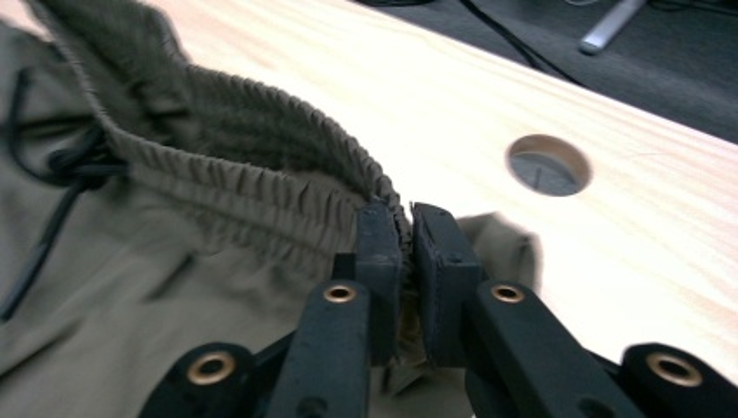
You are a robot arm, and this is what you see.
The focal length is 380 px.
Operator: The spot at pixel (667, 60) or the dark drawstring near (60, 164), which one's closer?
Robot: The dark drawstring near (60, 164).
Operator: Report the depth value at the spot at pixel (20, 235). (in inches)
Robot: 8 in.
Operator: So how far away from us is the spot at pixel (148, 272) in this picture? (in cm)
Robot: 19 cm.
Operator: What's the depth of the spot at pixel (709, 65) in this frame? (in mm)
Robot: 1283 mm.
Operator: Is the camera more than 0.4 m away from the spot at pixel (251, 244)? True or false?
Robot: False.
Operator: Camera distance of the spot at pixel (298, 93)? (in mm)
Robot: 268 mm.
